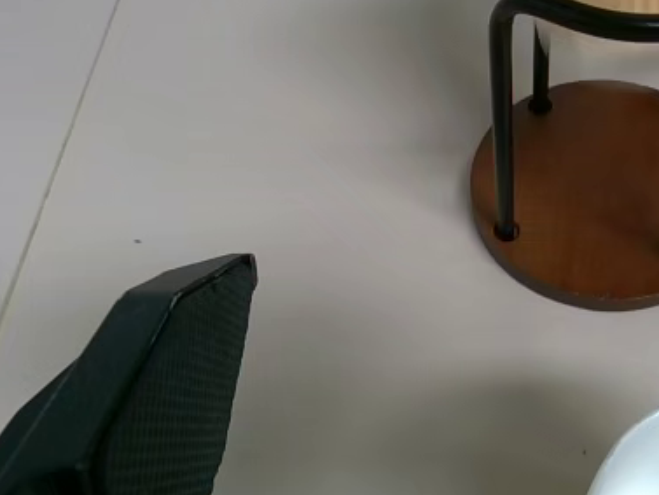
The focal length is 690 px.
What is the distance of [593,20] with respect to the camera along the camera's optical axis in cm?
14.9

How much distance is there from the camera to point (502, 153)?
21.6 cm

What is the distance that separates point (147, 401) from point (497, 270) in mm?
208

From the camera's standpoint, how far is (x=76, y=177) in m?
0.331

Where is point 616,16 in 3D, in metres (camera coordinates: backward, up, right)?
(-0.147, 0.052, 0.064)

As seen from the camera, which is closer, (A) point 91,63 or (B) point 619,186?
(B) point 619,186

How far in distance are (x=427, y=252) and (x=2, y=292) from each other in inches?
7.05

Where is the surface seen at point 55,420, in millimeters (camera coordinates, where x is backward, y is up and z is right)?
(-66, -16, -24)

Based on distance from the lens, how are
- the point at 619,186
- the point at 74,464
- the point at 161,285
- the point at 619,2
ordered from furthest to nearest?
the point at 619,186 > the point at 619,2 > the point at 161,285 > the point at 74,464

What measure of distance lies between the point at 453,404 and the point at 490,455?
0.069 feet

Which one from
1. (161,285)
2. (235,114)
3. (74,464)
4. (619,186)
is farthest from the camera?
(235,114)

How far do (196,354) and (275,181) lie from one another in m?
0.227

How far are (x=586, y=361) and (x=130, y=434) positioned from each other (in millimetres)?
203

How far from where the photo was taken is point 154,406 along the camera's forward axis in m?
0.071

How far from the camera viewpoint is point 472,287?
0.260m

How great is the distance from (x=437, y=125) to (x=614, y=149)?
3.01 inches

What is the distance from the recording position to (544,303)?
251 millimetres

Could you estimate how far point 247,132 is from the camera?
1.058ft

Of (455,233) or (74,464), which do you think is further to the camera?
(455,233)

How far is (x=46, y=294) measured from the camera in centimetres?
30.1

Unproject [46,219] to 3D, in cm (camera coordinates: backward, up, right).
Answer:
(-32.2, 1.3, -12.5)

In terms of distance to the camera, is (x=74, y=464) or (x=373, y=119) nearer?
(x=74, y=464)

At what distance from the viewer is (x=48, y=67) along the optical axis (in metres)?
0.375
